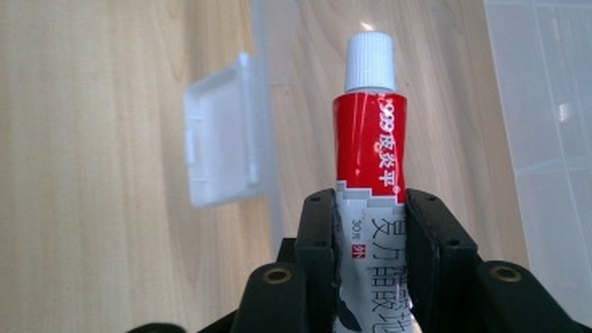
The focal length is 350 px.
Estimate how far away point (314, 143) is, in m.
0.262
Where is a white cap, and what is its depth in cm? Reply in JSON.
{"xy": [370, 44], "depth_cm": 9.7}
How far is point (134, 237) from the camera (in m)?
0.230
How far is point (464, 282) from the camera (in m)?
0.074
